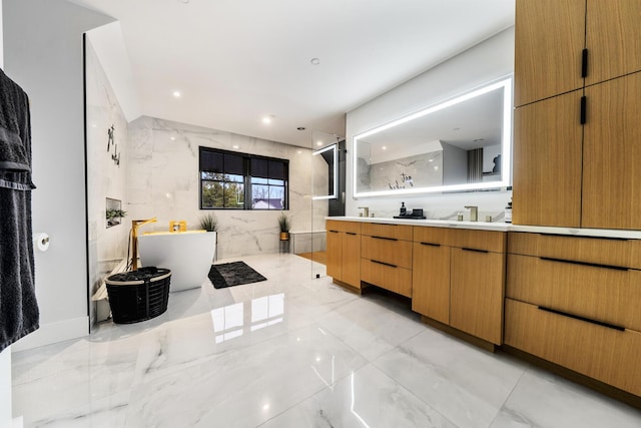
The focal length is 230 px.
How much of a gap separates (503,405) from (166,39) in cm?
357

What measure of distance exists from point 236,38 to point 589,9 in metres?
2.43

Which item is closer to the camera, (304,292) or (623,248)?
(623,248)

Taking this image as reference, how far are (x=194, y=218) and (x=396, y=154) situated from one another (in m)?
3.72

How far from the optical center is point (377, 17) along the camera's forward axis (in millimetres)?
1844

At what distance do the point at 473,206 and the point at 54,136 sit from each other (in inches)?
133

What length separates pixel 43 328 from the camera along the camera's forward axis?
169 cm

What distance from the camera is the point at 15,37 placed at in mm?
1630

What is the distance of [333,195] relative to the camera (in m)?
3.72

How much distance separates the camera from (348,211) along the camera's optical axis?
139 inches

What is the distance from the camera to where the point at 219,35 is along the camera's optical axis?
80.8 inches

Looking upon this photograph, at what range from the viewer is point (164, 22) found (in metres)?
1.92

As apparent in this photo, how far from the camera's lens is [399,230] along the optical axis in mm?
2156

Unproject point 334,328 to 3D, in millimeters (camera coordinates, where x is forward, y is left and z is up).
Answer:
(1941, -113, -955)

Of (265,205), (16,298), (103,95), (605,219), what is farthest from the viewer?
(265,205)

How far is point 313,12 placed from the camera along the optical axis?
1.82 metres

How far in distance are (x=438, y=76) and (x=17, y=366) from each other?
159 inches

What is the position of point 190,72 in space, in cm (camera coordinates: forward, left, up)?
(260, 145, 158)

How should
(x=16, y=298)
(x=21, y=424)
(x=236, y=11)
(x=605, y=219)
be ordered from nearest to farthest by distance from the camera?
(x=16, y=298) < (x=21, y=424) < (x=605, y=219) < (x=236, y=11)

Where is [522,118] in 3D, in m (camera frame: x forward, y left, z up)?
(1.55, -1.35, 0.64)

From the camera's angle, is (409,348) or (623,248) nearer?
(623,248)

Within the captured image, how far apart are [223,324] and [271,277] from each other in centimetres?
141

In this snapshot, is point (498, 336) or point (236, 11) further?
point (236, 11)
